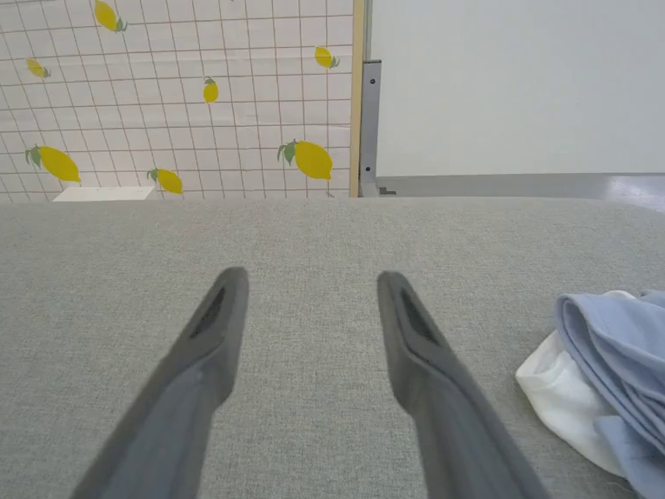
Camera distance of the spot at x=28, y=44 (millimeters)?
The camera is 810 millimeters from the spot at x=28, y=44.
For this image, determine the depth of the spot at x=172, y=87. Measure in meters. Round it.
Estimated at 0.86 meters.
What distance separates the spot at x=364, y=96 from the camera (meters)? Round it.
Estimated at 1.03 meters.
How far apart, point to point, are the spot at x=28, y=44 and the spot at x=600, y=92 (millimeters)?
1277 millimeters or so.
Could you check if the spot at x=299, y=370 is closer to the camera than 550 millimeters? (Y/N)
Y.
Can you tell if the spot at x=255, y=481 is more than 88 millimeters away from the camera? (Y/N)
Y.
